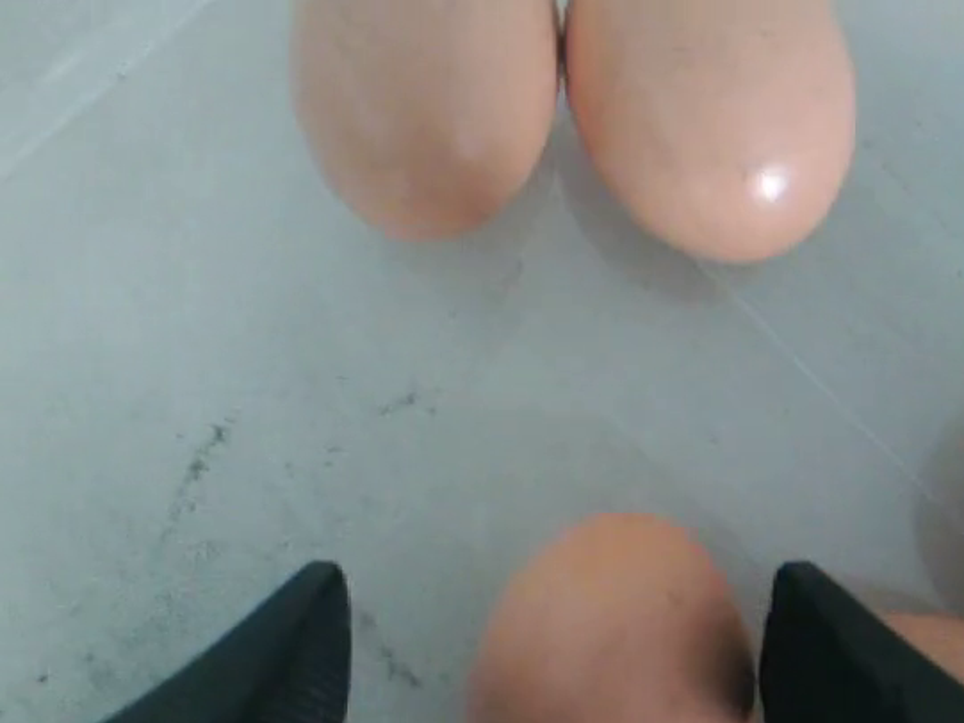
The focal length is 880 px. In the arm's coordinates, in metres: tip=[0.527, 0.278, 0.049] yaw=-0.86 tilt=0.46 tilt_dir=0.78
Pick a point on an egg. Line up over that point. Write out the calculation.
Egg: pixel (615, 679)
Spot straight below the gripper: (563, 621)
Error right in the image ≈ 0.007 m
Error up in the image ≈ -0.004 m
Image right, in the arm's axes = (cos(yaw), sin(yaw)) = (cos(-0.86), sin(-0.86)) = (0.652, -0.758)
Image up, in the arm's axes = (-sin(yaw), cos(yaw)) = (0.758, 0.652)
Move = error right · image right + error up · image up = 0.007 · (0.652, -0.758) + (-0.004) · (0.758, 0.652) = (0.002, -0.008) m
Target = tip + move = (0.527, 0.278) + (0.002, -0.008) = (0.529, 0.270) m
Distance to move = √(0.002² + (-0.008)²) = 0.008 m
Lined up before the move (within 0.02 m)? 0.008 < 0.02, so yes
